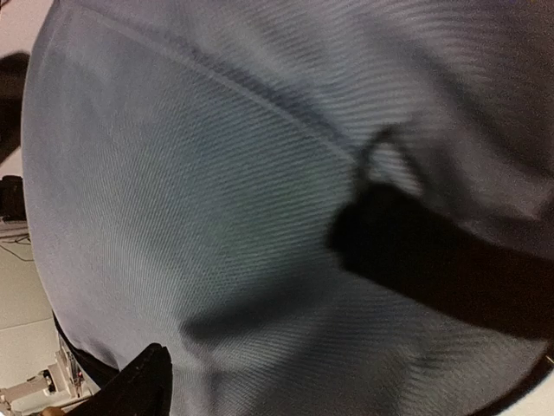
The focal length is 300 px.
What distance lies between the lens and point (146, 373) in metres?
0.072

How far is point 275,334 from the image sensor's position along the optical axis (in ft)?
0.280

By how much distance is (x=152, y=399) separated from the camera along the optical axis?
6.7 centimetres

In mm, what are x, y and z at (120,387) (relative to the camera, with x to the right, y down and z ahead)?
(-39, 46, 61)

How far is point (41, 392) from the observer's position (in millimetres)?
718

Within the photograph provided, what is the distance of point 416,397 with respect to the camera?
2.41 inches

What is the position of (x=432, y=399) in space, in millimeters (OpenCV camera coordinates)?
(41, 49, 58)

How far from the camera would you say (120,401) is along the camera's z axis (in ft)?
0.188

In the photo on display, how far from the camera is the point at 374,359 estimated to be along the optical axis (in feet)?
0.236

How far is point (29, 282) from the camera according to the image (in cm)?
125.2

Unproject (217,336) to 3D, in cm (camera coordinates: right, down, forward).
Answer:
(-1.8, 4.4, 9.6)

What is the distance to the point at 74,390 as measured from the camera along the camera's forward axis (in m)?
0.755
